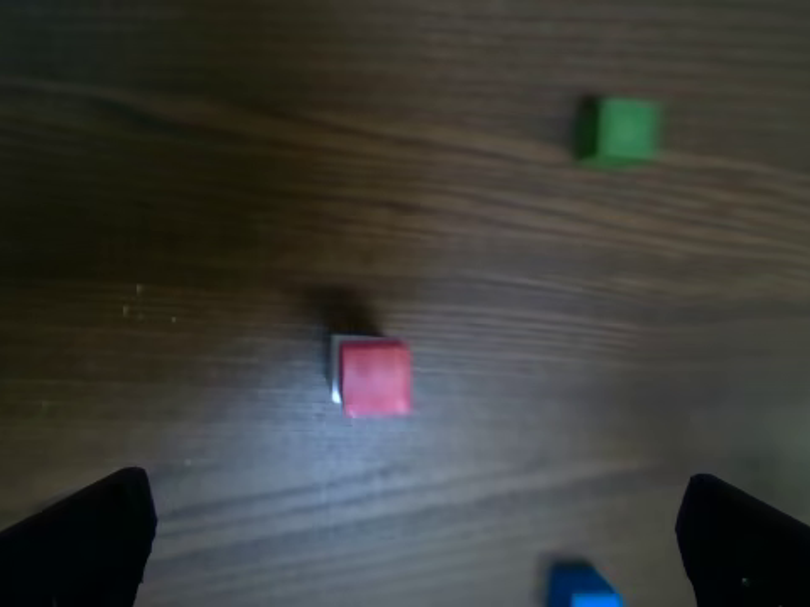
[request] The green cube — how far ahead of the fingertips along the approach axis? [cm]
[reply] 18.6 centimetres
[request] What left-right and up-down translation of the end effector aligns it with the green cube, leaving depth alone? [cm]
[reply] Right: 8.0 centimetres, then up: 4.0 centimetres
